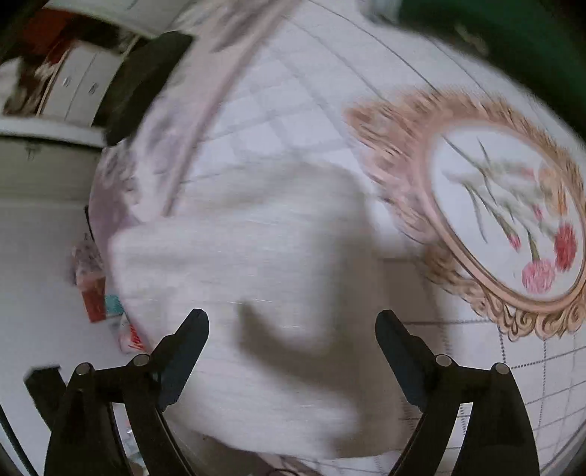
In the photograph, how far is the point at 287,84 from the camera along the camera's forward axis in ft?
0.675

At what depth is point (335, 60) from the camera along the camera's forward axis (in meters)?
0.181

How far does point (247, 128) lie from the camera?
0.228 meters

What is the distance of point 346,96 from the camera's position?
0.584 feet

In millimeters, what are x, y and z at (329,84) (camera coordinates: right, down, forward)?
(34, -151, 185)

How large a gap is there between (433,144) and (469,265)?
99 mm

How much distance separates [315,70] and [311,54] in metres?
0.029

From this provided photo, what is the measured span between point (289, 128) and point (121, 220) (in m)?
0.410

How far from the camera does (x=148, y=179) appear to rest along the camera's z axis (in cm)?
32.8

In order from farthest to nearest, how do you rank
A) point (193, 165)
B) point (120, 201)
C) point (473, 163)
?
point (120, 201), point (193, 165), point (473, 163)

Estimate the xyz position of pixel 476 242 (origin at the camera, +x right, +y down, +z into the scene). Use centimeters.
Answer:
(14.0, 0.1, 13.3)

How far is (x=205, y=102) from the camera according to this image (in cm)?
26.5

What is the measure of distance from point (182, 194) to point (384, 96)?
25.9 centimetres

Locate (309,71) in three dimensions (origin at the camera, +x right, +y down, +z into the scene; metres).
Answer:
(0.017, -0.175, 0.194)

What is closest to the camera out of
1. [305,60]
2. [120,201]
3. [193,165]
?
[305,60]

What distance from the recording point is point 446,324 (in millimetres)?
141

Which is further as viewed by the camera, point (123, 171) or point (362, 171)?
point (123, 171)

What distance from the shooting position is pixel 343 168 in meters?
0.181

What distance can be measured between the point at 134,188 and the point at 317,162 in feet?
1.209

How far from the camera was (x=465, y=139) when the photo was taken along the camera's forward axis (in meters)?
0.134

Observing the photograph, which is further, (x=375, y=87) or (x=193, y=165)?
(x=193, y=165)

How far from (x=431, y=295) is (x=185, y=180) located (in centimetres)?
30.3

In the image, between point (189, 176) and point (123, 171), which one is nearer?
point (189, 176)
